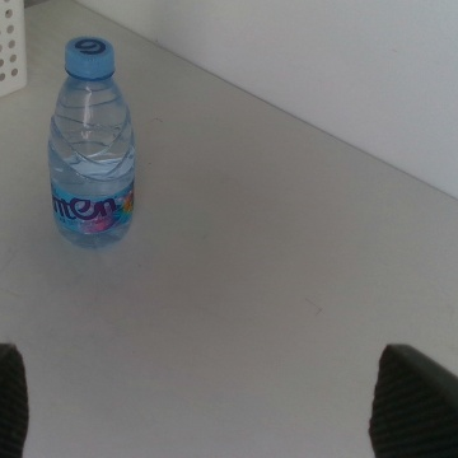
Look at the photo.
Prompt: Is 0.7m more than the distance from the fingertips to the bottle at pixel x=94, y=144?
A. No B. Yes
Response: B

